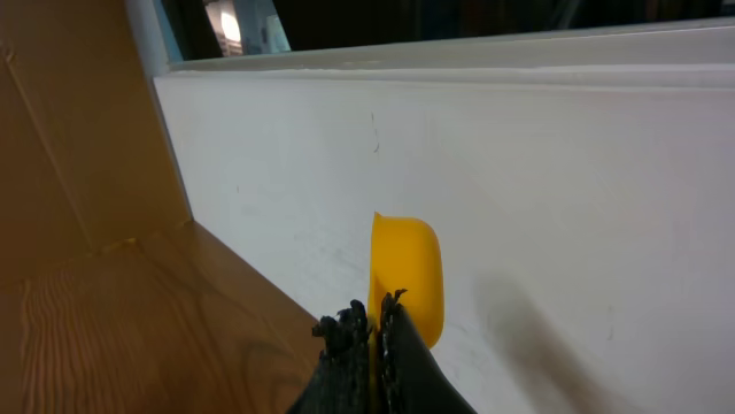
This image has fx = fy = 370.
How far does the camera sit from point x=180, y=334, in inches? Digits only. 22.2
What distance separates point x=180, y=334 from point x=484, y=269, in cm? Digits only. 48.3
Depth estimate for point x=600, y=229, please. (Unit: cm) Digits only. 21.8
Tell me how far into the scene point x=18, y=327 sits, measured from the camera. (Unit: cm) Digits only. 61.2
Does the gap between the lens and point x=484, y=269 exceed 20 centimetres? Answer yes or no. Yes
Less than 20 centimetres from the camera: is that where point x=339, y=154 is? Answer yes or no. No
